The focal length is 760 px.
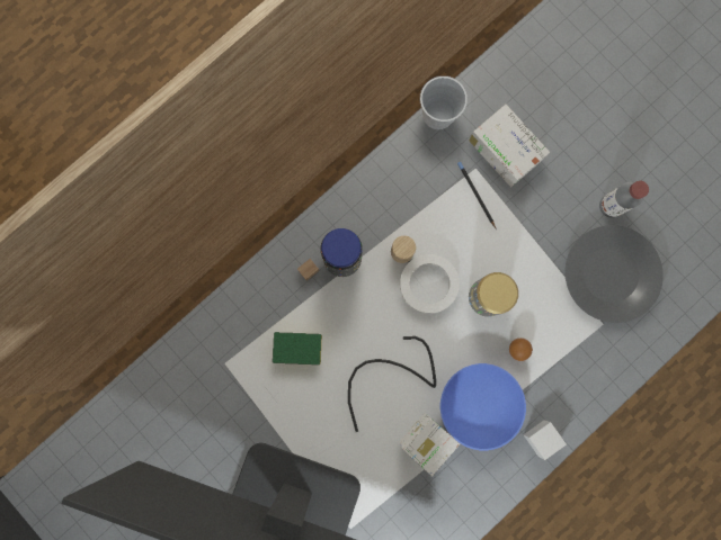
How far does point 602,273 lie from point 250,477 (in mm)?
761

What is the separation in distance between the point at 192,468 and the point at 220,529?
0.363m

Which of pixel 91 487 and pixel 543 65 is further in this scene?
pixel 543 65

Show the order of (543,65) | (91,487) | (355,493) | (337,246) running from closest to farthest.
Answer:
(91,487)
(337,246)
(355,493)
(543,65)

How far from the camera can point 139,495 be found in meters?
1.080

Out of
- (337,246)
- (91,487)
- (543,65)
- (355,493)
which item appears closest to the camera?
(91,487)

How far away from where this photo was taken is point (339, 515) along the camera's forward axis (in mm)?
1380

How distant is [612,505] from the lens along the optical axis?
2.161 metres

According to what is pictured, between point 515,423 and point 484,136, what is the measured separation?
1.750 ft

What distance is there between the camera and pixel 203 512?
3.640ft

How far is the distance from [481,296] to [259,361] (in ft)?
1.416

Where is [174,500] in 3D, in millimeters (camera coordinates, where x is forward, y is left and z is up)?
(1120, 276, -341)

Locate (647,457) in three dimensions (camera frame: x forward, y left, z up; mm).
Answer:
(2177, -826, -540)

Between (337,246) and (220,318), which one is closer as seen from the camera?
(337,246)

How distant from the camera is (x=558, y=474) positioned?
85.44 inches

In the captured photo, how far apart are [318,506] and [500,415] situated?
14.80 inches

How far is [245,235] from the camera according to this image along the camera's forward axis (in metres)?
2.208

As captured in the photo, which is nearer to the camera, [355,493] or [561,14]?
[355,493]

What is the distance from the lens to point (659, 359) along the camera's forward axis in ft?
4.681

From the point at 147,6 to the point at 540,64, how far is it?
1367mm

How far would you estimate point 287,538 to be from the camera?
1114 mm

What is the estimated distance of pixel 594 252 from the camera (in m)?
1.442

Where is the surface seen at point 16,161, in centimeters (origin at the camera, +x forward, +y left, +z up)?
(226.2, 103.0, 32.5)
